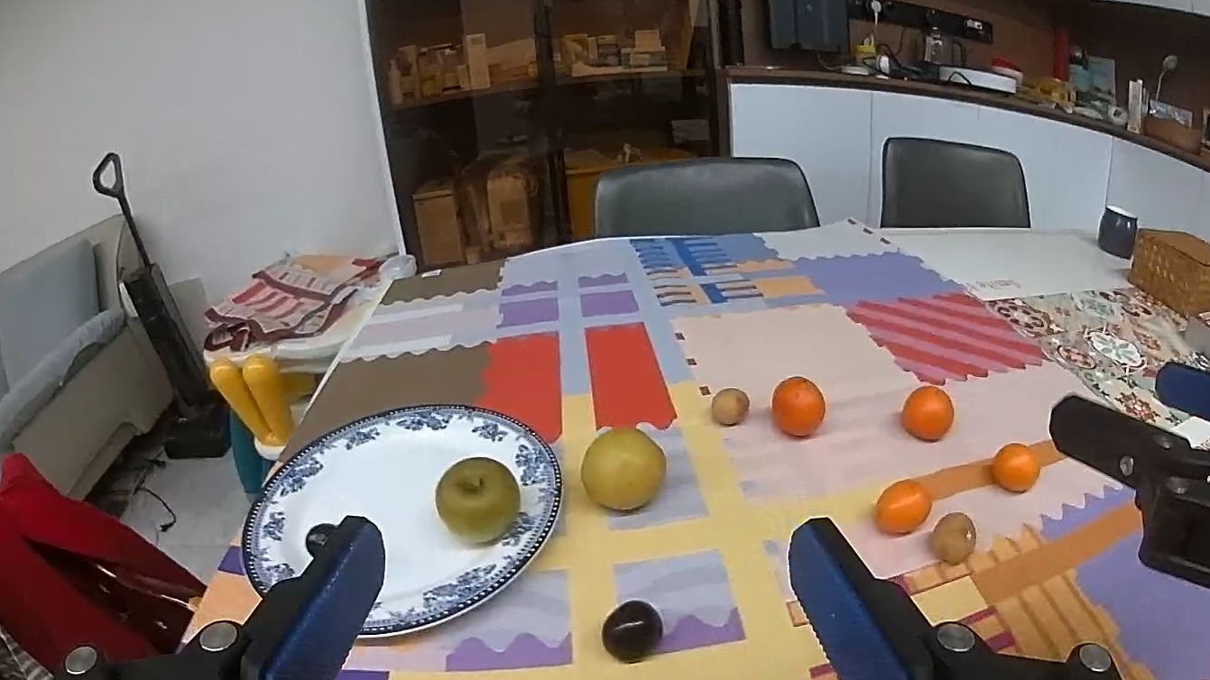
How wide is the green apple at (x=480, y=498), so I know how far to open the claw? 0.046 m
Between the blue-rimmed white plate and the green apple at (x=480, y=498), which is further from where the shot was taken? the blue-rimmed white plate
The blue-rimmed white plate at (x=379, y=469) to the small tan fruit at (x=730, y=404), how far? 0.254 m
